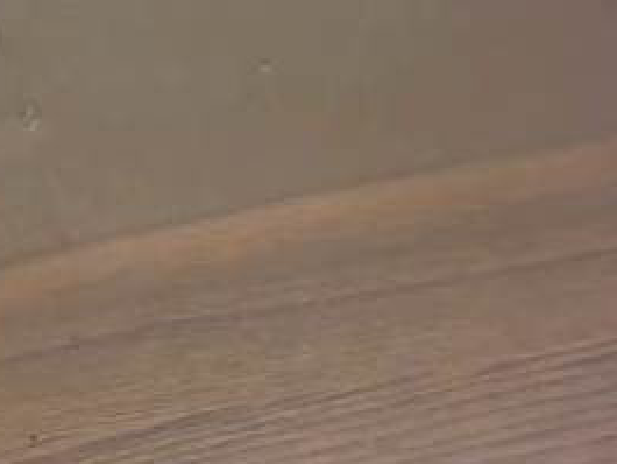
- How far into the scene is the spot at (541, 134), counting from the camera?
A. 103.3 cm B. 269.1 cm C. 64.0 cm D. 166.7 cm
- C
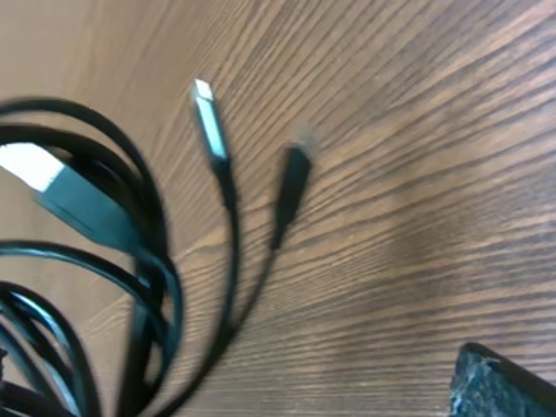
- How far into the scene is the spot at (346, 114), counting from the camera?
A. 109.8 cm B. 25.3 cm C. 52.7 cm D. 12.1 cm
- B
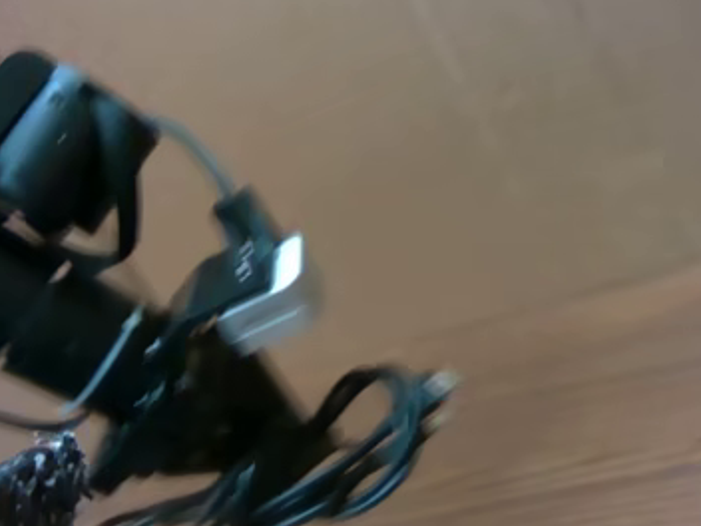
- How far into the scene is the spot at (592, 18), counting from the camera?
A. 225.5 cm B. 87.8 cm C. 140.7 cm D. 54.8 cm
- D
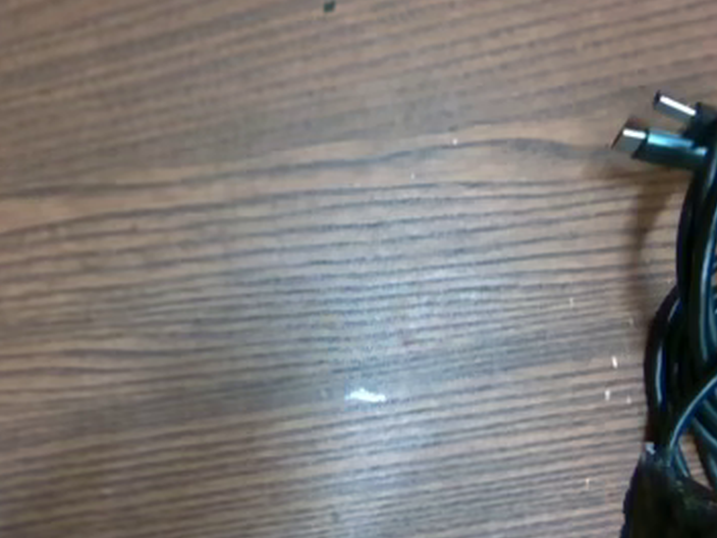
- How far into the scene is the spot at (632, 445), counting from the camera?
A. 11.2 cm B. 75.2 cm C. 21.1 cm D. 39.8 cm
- C
